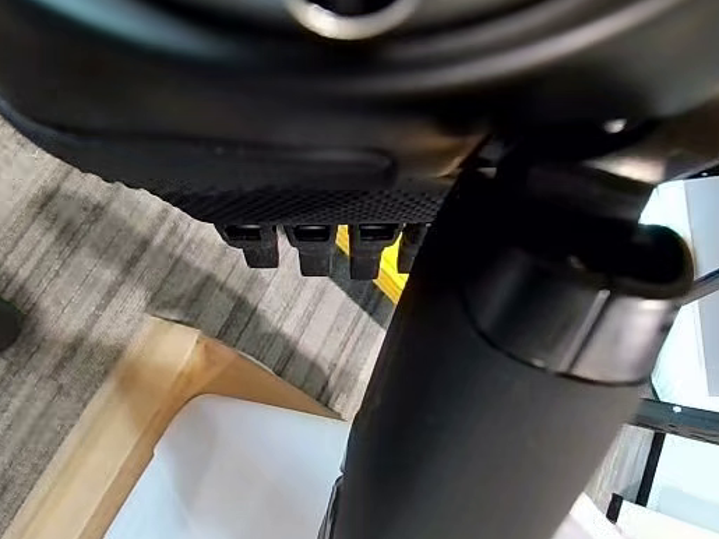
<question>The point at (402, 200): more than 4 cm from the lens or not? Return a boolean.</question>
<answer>True</answer>
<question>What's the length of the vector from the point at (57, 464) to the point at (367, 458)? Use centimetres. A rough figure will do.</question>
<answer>54 cm</answer>
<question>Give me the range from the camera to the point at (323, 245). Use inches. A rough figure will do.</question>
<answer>7 in</answer>
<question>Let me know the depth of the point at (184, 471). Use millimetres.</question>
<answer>330 mm</answer>
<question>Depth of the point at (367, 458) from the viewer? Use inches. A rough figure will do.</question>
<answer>3 in</answer>
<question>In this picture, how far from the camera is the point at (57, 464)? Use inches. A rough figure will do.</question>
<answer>18 in</answer>
